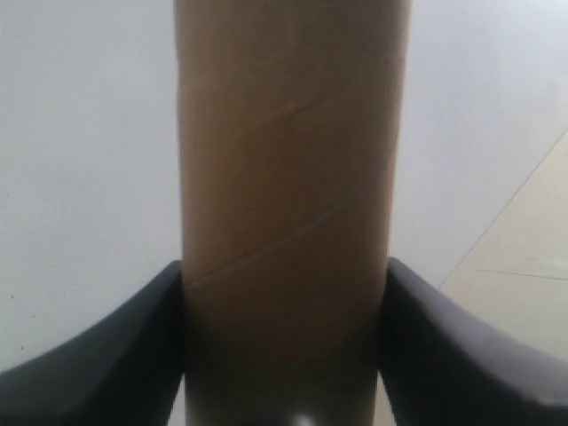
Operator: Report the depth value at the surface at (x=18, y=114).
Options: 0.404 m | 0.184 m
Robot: 0.404 m
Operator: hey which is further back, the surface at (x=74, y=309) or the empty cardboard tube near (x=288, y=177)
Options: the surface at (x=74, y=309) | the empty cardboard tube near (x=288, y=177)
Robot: the surface at (x=74, y=309)
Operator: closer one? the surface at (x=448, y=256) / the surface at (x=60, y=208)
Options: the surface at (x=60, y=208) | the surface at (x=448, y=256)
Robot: the surface at (x=60, y=208)
